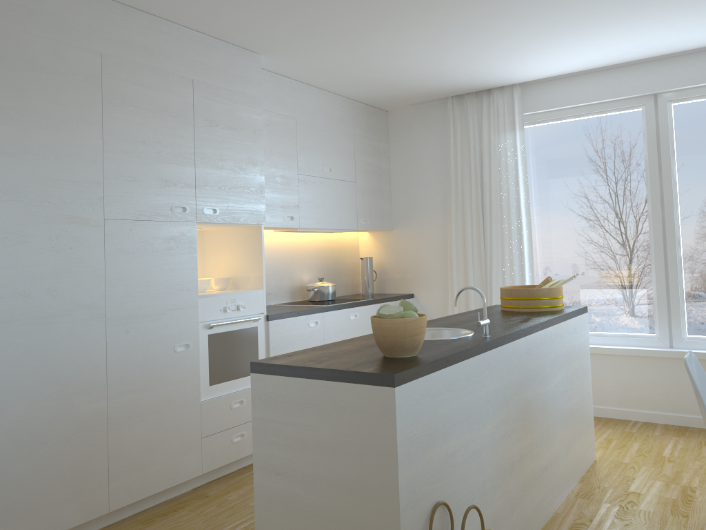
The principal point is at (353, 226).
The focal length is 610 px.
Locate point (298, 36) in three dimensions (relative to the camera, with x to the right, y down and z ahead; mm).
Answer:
(-340, -1189, 3832)

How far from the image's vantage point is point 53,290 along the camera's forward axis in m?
2.84

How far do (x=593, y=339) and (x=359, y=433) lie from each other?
11.5 feet

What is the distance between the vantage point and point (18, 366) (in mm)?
2690

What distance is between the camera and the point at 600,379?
476cm

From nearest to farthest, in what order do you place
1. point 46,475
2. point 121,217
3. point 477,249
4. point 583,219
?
point 46,475 → point 121,217 → point 583,219 → point 477,249

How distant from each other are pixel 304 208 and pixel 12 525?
278cm

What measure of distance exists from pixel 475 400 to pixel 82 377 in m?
1.87

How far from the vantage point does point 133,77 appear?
3276mm

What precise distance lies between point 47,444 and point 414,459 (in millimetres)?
1815

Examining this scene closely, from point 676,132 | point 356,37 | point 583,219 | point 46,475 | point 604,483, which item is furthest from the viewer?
point 583,219

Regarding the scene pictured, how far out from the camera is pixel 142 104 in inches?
130

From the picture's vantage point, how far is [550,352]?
10.3ft

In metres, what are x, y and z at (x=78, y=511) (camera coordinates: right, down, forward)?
(-1.30, 1.34, 2.88)

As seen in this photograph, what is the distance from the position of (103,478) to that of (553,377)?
91.2 inches

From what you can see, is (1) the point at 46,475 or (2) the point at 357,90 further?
(2) the point at 357,90

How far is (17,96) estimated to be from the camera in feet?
9.04

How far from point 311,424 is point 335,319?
8.62 ft

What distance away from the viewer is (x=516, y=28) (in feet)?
12.6

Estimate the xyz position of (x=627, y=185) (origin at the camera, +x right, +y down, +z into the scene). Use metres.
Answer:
(2.14, -0.32, 4.76)

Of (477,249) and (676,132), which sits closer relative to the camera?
(676,132)

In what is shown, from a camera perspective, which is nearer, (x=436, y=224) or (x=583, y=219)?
(x=583, y=219)

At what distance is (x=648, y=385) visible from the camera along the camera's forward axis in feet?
15.0
